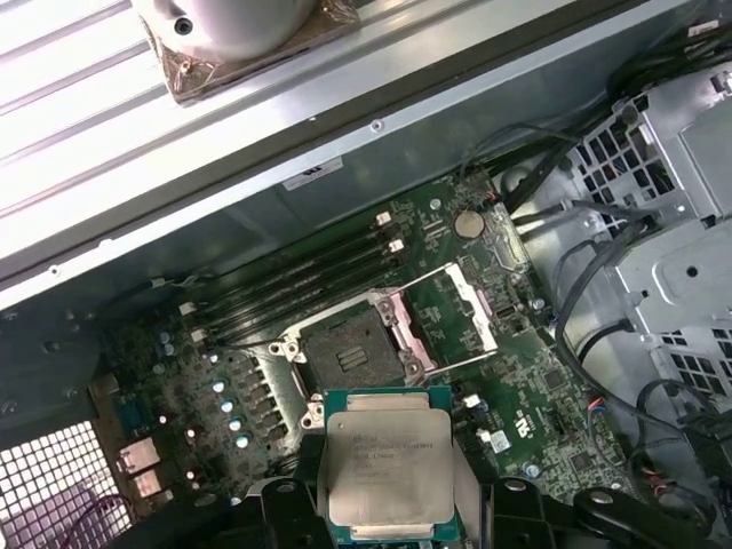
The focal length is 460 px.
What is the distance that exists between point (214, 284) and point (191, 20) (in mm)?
188

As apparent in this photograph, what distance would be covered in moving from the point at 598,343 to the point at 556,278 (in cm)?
5.6

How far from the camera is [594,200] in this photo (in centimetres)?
32.7

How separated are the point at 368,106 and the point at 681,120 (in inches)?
7.27

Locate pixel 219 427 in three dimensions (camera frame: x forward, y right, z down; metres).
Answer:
(0.316, -0.101, 0.103)

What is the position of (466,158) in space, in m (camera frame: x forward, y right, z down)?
(0.310, 0.070, -0.083)

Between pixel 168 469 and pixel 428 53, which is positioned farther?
pixel 428 53

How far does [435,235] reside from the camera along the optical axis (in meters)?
0.32

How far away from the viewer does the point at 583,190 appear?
33.3 centimetres

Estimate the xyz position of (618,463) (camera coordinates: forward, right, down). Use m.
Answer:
(0.309, 0.175, 0.127)

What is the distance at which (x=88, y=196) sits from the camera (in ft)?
1.15

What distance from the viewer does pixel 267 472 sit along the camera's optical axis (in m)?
0.31

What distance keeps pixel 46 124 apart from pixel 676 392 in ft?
1.71

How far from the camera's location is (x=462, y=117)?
225 mm

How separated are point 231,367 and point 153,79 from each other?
238 mm

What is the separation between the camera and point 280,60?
1.166ft

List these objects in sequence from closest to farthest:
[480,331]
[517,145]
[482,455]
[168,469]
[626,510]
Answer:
1. [626,510]
2. [482,455]
3. [480,331]
4. [168,469]
5. [517,145]

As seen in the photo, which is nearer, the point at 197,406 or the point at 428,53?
the point at 197,406

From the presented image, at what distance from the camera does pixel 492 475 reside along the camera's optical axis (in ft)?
0.40

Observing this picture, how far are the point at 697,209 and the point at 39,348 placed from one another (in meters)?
0.35

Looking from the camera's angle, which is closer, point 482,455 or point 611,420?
point 482,455

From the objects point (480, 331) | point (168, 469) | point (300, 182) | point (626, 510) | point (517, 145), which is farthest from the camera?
point (517, 145)

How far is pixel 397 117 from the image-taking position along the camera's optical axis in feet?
0.58
